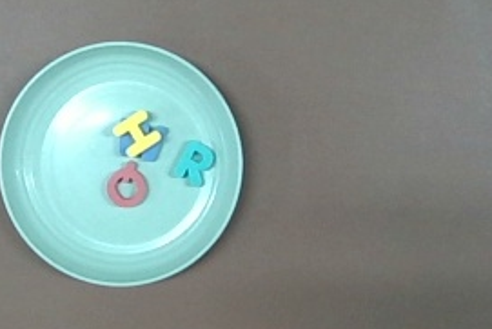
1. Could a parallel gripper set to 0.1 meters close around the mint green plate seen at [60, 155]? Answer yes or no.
No
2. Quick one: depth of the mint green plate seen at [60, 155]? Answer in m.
0.59
